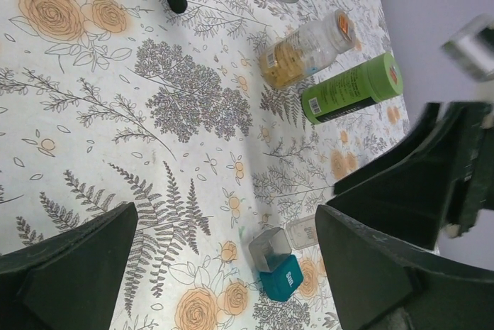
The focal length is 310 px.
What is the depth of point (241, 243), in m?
0.28
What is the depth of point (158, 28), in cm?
26.3
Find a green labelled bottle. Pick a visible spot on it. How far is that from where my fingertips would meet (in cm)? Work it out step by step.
Where the fingertips would meet: at (224, 212), depth ≈ 14.9 cm
Green labelled bottle: at (368, 84), depth ≈ 33.2 cm
Ahead = object depth - fingertip depth = 33.2 - 14.9 = 18.3 cm
Right of the fingertips ≈ 15.5 cm
Down from the fingertips ≈ -11.6 cm
Straight-line distance = √(ahead² + right² + down²) = √(18.3² + 15.5² + (-11.6)²) = 26.6 cm
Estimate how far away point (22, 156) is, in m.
0.18
